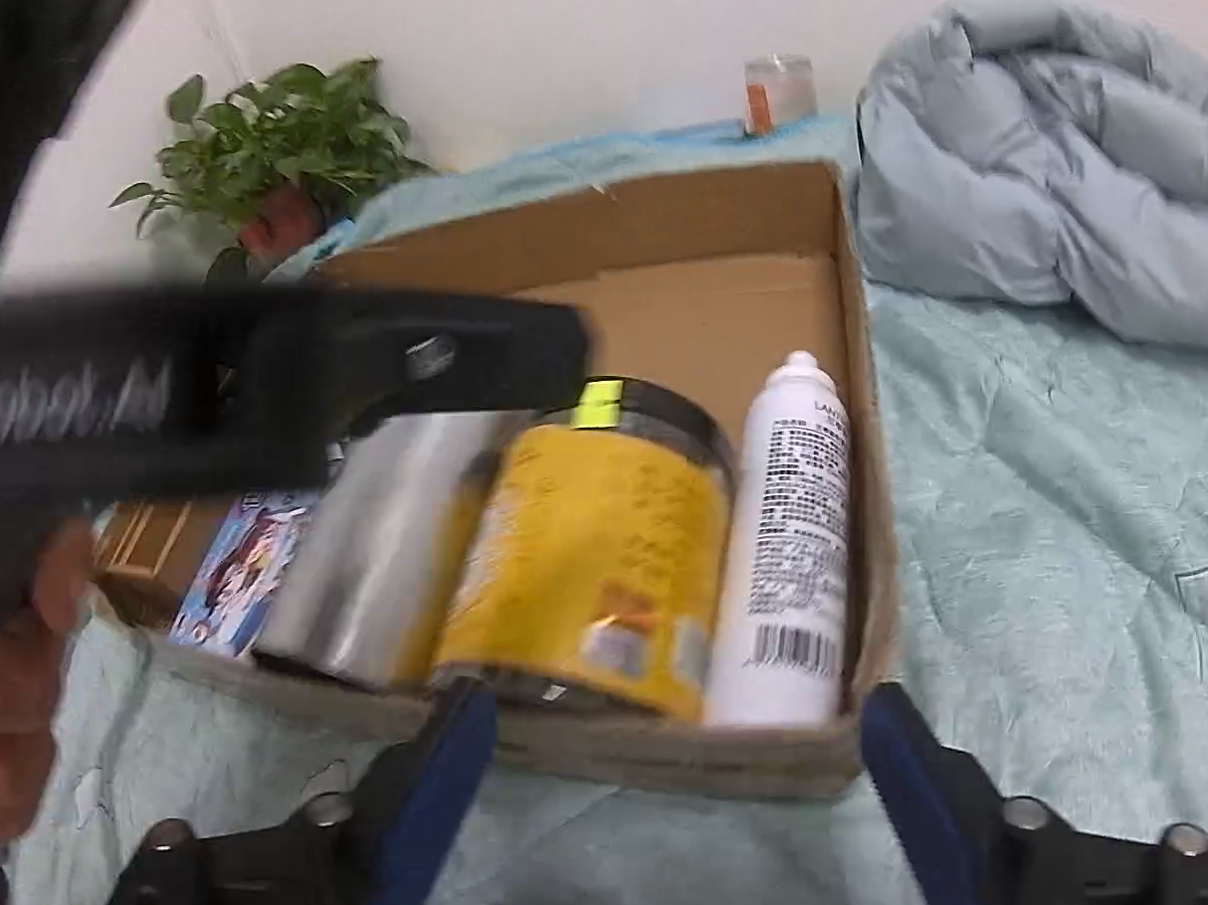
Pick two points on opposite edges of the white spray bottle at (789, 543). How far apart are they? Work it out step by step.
Physical size ≈ 4.0 cm
Edge pixels: (732, 535), (850, 552)
Size in pixels = √((850 − 732)² + (552 − 535)²) = 119 px
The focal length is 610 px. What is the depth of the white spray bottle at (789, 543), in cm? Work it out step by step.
Depth = focal length × physical size ÷ size in pixels = 610 × 4.0 ÷ 119 = 20.5 cm
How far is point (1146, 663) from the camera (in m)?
0.178
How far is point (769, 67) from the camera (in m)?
0.583
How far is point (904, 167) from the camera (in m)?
0.317
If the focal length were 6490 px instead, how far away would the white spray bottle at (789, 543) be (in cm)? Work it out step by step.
Depth = focal length × physical size ÷ size in pixels = 6490 × 4.0 ÷ 119 = 218.2 cm
